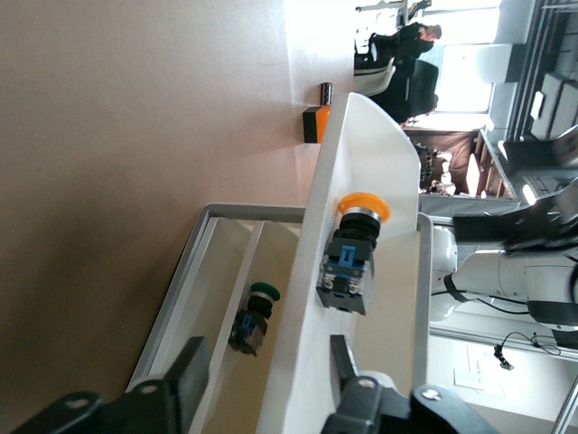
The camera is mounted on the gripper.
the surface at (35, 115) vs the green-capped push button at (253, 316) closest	the surface at (35, 115)
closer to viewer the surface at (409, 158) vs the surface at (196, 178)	the surface at (409, 158)
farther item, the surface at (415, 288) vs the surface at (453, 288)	the surface at (453, 288)
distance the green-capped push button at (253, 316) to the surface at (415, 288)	7 inches
